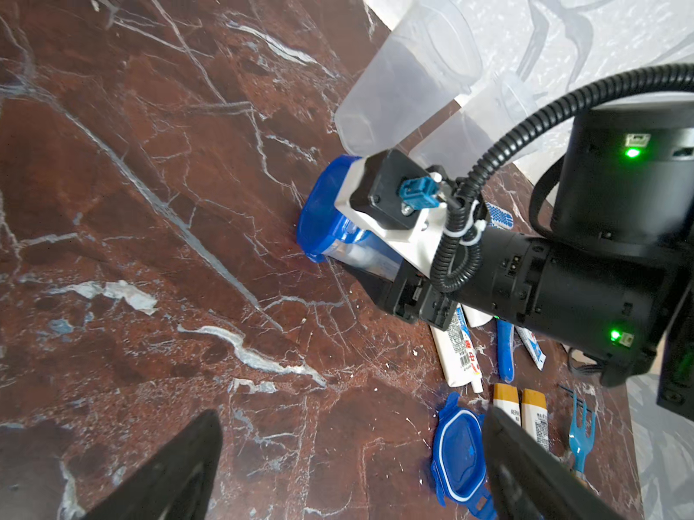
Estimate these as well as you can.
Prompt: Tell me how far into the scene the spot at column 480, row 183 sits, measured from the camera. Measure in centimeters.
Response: Estimated at 12.5 cm.

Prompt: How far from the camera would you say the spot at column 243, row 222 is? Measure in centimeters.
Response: I'd estimate 25.2 cm.

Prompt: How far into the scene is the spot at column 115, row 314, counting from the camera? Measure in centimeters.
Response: The camera is 19.1 cm from the spot at column 115, row 314.

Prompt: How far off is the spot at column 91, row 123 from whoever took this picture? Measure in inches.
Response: It's about 8.2 in away.

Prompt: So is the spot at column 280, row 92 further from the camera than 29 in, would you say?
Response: No

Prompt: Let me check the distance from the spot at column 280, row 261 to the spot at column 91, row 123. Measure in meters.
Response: ~0.162 m

